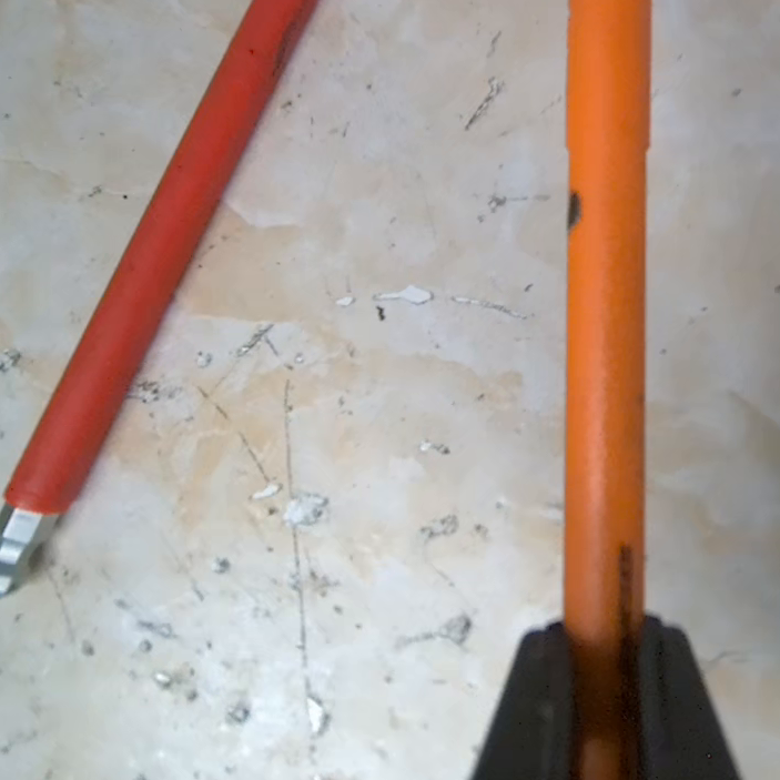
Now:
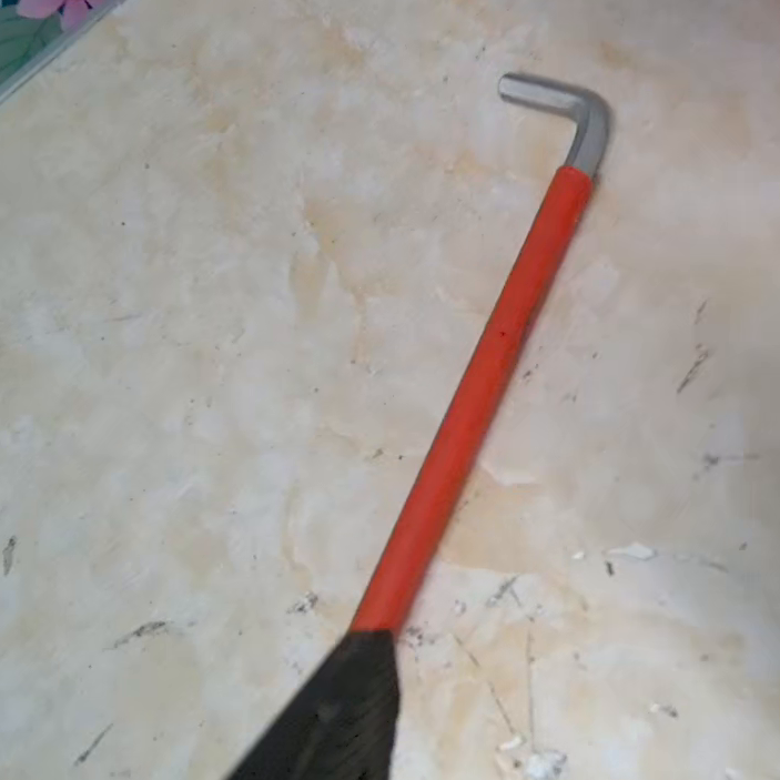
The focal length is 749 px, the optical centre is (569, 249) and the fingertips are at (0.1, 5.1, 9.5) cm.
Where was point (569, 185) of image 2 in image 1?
out of view
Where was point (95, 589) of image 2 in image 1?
out of view
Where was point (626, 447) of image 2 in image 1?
[403, 187]
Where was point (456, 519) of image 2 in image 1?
[197, 265]
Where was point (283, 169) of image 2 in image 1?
out of view
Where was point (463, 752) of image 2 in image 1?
[210, 504]
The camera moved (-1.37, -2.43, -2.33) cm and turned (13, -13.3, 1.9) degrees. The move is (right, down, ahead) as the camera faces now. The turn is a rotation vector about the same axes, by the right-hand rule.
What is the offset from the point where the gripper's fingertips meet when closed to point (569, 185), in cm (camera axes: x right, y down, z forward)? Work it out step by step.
Same point in image 1: out of view, so can't triangulate
Estimated depth ~ 25.8 cm
Right of the camera ~ 0.0 cm
Down from the camera ~ -2.0 cm
Offset = (right, down, depth) - fingertips = (0.0, -2.0, 25.8) - (0.1, 5.1, 9.5) = (-0.1, -7.1, 16.3) cm
Between the fingers? no
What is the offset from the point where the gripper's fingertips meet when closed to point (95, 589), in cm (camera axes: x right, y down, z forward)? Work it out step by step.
Same point in image 1: out of view, so can't triangulate
Estimated depth ~ 23.9 cm
Right of the camera ~ -15.2 cm
Down from the camera ~ 10.2 cm
Offset = (right, down, depth) - fingertips = (-15.2, 10.2, 23.9) - (0.1, 5.1, 9.5) = (-15.3, 5.1, 14.4) cm
Between the fingers? no
